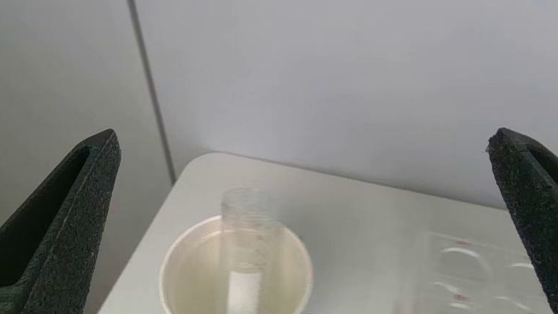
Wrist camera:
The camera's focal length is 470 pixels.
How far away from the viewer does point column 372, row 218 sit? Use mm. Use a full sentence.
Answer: The distance from the camera to point column 372, row 218 is 395 mm.
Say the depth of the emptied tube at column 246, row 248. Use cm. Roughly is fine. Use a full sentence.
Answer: The range from the camera to the emptied tube at column 246, row 248 is 29 cm.
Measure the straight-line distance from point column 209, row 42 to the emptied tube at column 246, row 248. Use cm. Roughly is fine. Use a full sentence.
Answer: The distance of point column 209, row 42 from the emptied tube at column 246, row 248 is about 17 cm.
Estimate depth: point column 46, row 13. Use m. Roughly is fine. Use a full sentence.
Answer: The z-distance from the camera to point column 46, row 13 is 0.39 m.
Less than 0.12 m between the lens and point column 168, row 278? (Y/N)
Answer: N
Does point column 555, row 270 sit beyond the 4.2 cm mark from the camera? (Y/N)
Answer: Y
